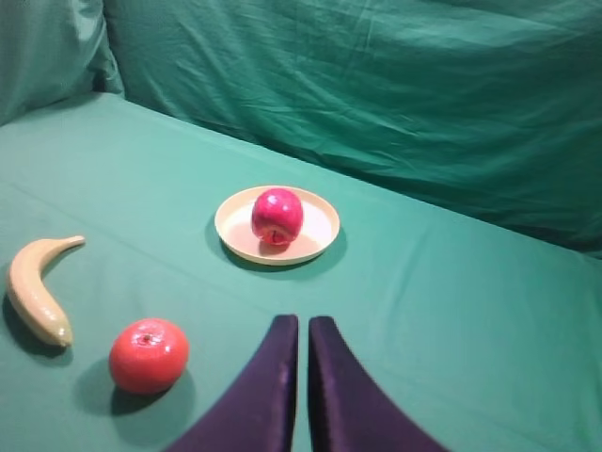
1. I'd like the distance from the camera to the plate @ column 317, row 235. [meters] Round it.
0.69 m.
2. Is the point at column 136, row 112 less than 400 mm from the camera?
No.
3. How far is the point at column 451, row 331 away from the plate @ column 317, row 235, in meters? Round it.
0.23 m.
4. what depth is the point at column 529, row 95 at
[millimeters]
666 mm.
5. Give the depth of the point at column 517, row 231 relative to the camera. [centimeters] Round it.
78 cm.
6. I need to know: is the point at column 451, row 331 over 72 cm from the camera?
No.
